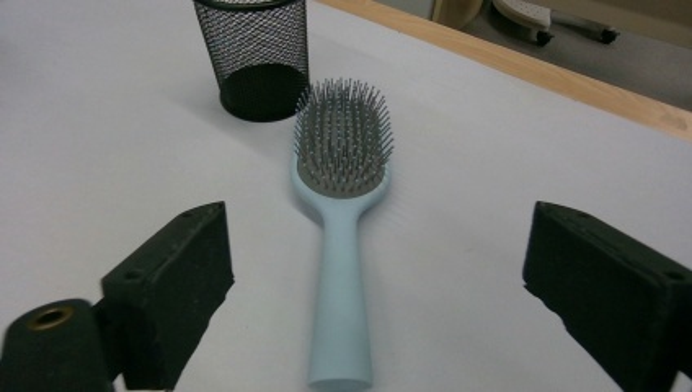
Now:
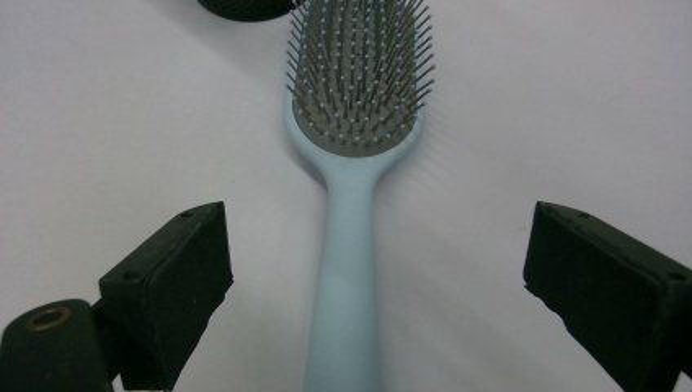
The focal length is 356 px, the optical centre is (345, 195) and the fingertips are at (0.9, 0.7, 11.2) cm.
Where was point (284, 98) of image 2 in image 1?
[290, 163]
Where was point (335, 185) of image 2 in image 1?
[328, 219]
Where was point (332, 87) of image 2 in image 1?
[325, 149]
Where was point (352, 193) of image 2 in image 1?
[341, 224]
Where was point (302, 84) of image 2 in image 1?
[305, 148]
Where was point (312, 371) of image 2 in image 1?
[314, 360]
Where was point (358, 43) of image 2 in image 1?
[341, 124]
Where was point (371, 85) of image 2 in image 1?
[352, 148]
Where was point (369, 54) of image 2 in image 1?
[349, 130]
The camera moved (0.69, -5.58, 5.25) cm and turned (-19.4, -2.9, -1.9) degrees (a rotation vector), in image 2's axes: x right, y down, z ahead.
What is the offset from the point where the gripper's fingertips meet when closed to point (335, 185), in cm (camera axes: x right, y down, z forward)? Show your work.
In image 1: (328, 219)
Lens distortion: small
Without the rotation = (328, 219) rotated by (19.4, 2.9, 1.9) degrees = (347, 96)
Disparity in y = 96 - 185 = -89 px
Pixels from centre = 96 - 195 = -99 px
Depth = (focal length * move down - pixels from centre * move ahead) / disparity = (356 * (-5.58) - (-99) * 5.25) / (-89) = (-1986.48 - (-519.75)) / (-89) = -1466.73 / (-89) = 16.5 cm
Right of the camera = (x - centre x) * depth / focal length = (335 - 345) * 16.5 / 356 = -0.5 cm
Down from the camera = (y - centre y) * depth / focal length = (185 - 195) * 16.5 / 356 = -0.5 cm
From the fingertips = (right, down, depth) - fingertips = (-0.5, -0.5, 16.5) - (0.9, 0.7, 11.2) = (-1.4, -1.2, 5.3) cm
Is that point where the fingertips would close? no
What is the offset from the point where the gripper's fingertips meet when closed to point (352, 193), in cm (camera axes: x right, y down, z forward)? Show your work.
In image 1: (341, 224)
Lens distortion: small
Without the rotation = (341, 224) rotated by (19.4, 2.9, 1.9) degrees = (360, 101)
Disparity in y = 101 - 193 = -92 px
Pixels from centre = 101 - 195 = -94 px
Depth = (focal length * move down - pixels from centre * move ahead) / disparity = (356 * (-5.58) - (-94) * 5.25) / (-92) = (-1986.48 - (-493.5)) / (-92) = -1492.98 / (-92) = 16.2 cm
Right of the camera = (x - centre x) * depth / focal length = (352 - 345) * 16.2 / 356 = 0.3 cm
Down from the camera = (y - centre y) * depth / focal length = (193 - 195) * 16.2 / 356 = -0.1 cm
From the fingertips = (right, down, depth) - fingertips = (0.3, -0.1, 16.2) - (0.9, 0.7, 11.2) = (-0.6, -0.8, 5.0) cm
Is that point where the fingertips would close? no
